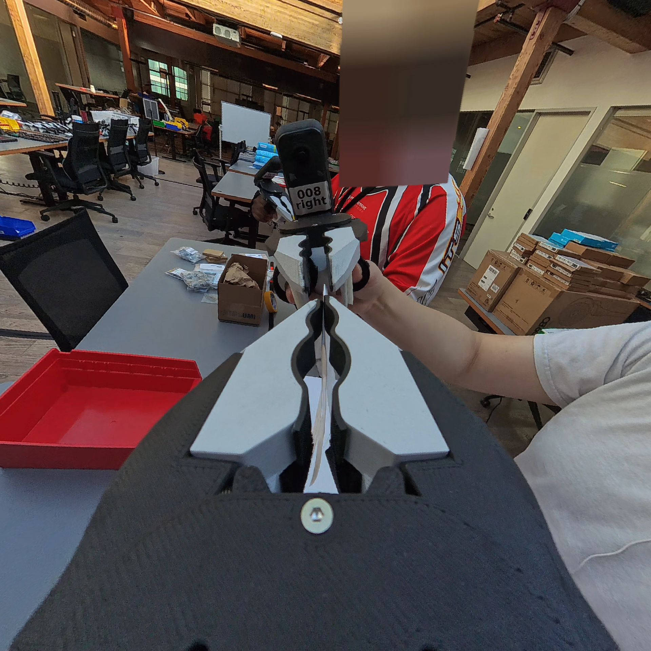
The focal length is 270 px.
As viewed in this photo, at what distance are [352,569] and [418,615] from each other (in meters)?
0.011

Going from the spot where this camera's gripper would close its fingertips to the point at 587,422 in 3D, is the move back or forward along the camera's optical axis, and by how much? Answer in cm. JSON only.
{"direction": "forward", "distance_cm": 17.2}

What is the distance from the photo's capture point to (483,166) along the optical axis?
3401mm

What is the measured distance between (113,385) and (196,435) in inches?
28.92

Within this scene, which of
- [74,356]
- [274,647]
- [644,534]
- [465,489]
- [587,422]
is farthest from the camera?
[74,356]

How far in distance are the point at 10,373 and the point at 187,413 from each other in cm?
225.9

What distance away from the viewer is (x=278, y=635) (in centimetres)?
3.8

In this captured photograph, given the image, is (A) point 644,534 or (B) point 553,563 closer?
(B) point 553,563

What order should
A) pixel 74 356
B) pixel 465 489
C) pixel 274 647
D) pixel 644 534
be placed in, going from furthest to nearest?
pixel 74 356, pixel 644 534, pixel 465 489, pixel 274 647

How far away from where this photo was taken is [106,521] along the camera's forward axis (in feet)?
0.175

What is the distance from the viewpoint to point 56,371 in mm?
580

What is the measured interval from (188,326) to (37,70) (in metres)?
7.383

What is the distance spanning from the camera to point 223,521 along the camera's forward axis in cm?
4.9

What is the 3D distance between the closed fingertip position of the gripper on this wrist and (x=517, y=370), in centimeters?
34.2

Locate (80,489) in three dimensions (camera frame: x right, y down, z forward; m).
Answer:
(-0.423, 0.284, 0.473)

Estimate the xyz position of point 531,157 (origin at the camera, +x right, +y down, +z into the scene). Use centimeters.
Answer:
(317.7, -259.0, 421.9)

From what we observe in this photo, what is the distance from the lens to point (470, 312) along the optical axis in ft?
6.600

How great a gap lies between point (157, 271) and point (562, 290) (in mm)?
2043

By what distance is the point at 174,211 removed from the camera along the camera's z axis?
13.350ft

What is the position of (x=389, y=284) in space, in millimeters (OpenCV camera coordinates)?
(82, -52, 352)

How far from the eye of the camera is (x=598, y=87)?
3.375m

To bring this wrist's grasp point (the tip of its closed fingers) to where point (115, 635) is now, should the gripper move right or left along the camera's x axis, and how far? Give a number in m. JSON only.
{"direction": "left", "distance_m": 0.029}

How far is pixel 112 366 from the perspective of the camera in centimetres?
60.9

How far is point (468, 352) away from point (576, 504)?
0.191 metres

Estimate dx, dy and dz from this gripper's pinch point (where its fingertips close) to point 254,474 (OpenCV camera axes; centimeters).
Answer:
(-1.5, 4.7, -9.3)

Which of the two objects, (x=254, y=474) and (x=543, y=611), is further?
(x=254, y=474)

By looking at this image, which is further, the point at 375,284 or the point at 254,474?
the point at 375,284
